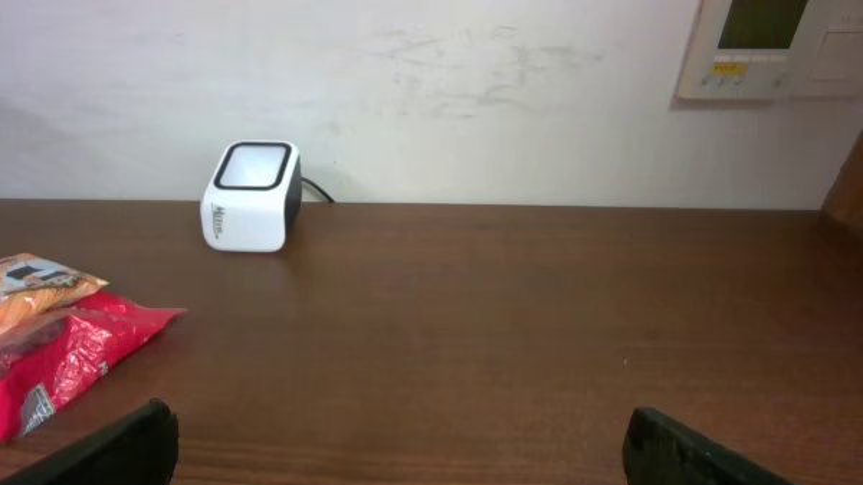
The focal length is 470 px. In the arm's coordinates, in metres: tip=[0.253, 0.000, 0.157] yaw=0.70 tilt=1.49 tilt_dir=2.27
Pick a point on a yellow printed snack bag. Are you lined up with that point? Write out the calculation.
Yellow printed snack bag: pixel (20, 285)
Going straight down, the gripper lands: below the image
Error right in the image ~ -0.303 m
Error up in the image ~ 0.243 m
Image right, in the arm's axes = (cos(yaw), sin(yaw)) = (cos(0.70), sin(0.70)) = (0.765, 0.644)
Image up, in the arm's axes = (-sin(yaw), cos(yaw)) = (-0.644, 0.765)
Move = error right * image right + error up * image up = -0.303 * (0.765, 0.644) + 0.243 * (-0.644, 0.765) = (-0.388, -0.009) m
New position = tip + move = (0.253, 0.000) + (-0.388, -0.009) = (-0.135, -0.009) m
Length of the move = sqrt((-0.388)**2 + (-0.009)**2) = 0.388 m
Lined up (within 0.02 m)? 0.388 >= 0.02, so no
